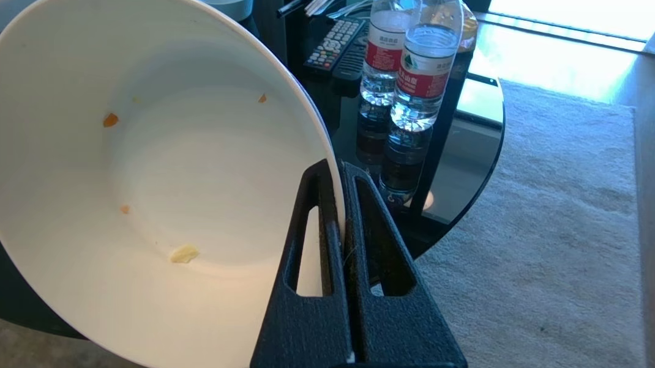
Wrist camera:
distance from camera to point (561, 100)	138 centimeters
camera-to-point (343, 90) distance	63 centimeters
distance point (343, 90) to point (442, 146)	18 centimeters
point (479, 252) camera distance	95 centimeters
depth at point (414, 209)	47 centimeters
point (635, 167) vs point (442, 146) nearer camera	point (442, 146)
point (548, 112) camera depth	134 centimeters
